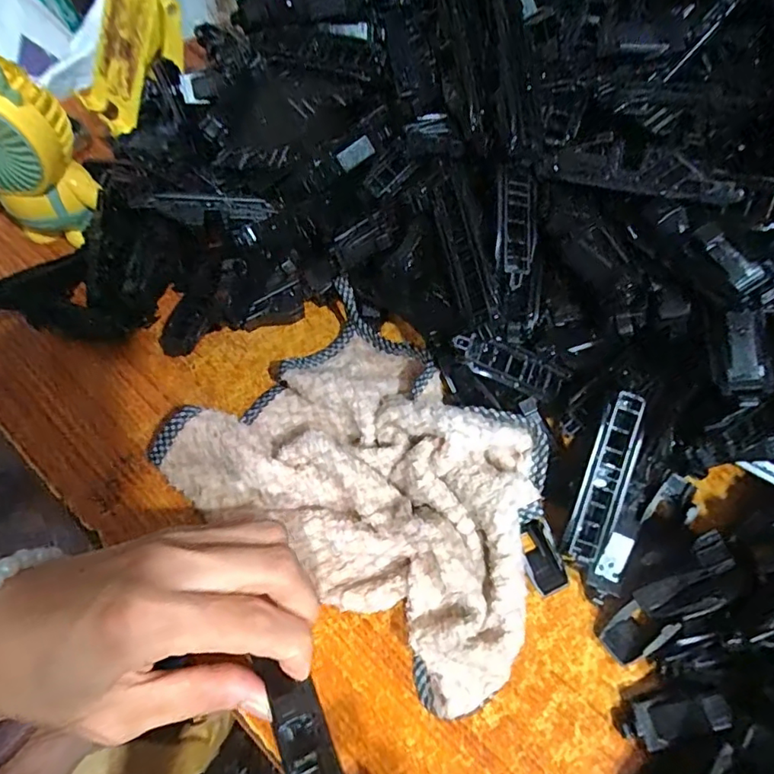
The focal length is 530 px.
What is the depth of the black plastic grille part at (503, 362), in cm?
25.4
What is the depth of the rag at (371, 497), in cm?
24.4
